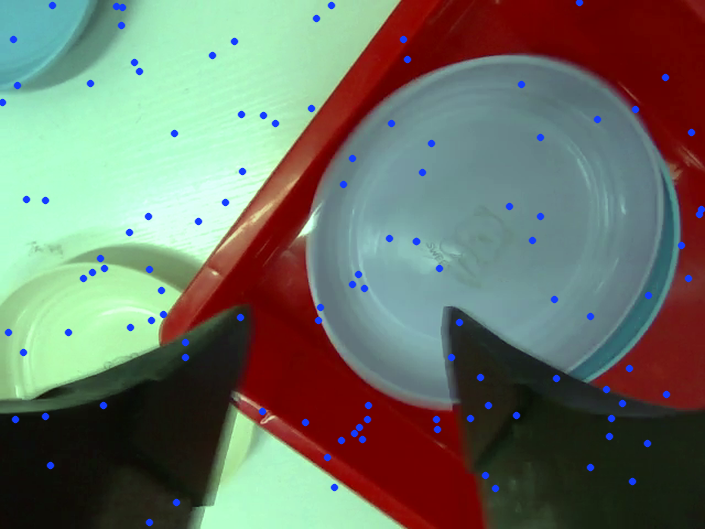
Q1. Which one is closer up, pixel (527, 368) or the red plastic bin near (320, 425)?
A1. pixel (527, 368)

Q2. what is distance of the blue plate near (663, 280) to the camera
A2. approx. 24.2 cm

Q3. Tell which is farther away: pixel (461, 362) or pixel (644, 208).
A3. pixel (644, 208)

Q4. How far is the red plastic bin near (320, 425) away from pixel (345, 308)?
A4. approx. 7.3 cm

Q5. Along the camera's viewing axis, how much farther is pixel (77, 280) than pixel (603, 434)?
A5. approx. 25.5 cm

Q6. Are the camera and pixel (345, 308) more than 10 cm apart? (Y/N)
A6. Y

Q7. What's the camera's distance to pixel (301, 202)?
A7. approx. 23.2 cm

